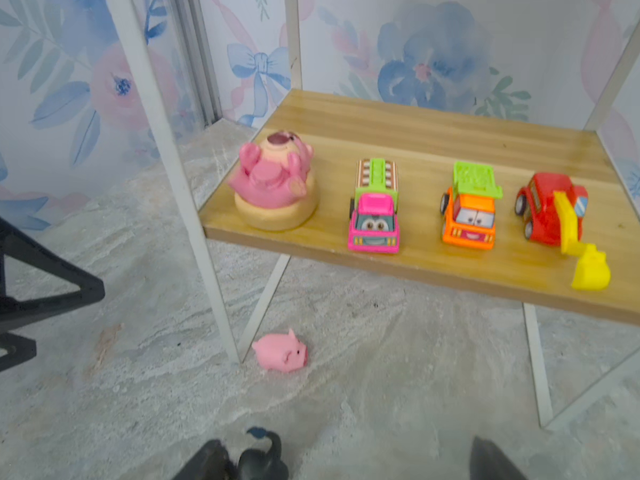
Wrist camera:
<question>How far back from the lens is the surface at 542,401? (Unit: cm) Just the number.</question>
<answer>30.3</answer>
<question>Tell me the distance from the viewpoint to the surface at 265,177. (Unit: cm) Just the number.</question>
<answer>21.2</answer>
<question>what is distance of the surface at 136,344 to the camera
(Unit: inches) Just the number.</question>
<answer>14.3</answer>
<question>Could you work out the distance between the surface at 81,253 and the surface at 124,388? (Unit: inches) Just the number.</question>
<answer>7.6</answer>
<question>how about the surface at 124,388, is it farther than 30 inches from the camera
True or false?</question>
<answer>False</answer>
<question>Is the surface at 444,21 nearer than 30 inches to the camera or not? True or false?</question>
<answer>True</answer>
